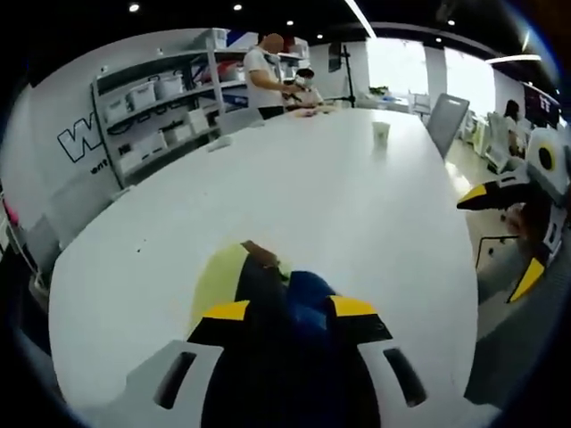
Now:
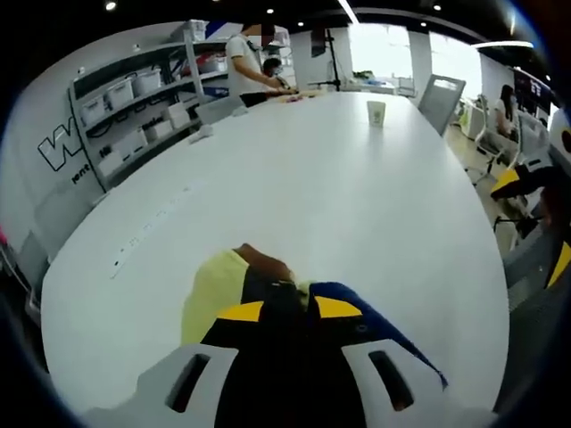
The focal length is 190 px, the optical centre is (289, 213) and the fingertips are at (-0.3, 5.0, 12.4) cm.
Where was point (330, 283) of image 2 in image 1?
[305, 272]
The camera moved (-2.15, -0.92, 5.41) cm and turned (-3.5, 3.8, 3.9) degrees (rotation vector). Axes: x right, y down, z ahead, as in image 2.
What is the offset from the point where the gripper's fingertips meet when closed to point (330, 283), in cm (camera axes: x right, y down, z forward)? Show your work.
Match in image 1: (305, 272)
Lens distortion: too large to triangulate
Depth ≈ 14.9 cm
Right of the camera ≈ 3.5 cm
Down from the camera ≈ 5.9 cm
From the fingertips = (right, down, depth) - fingertips = (3.5, 5.9, 14.9) - (-0.3, 5.0, 12.4) = (3.8, 0.9, 2.5) cm
If I closed now, would that point be between the fingertips? no
